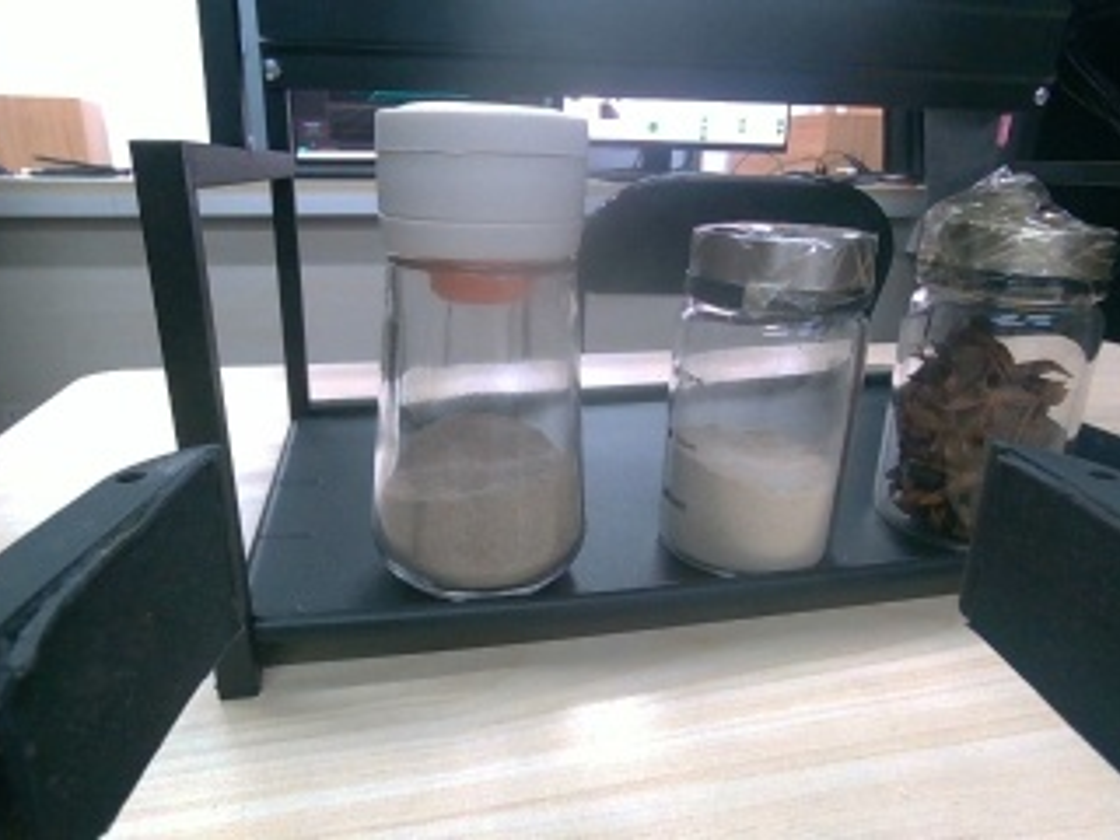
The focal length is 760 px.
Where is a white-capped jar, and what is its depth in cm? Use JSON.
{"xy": [477, 351], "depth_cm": 23.3}
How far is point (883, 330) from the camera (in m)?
2.000
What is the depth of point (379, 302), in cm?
176.7
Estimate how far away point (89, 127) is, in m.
1.820
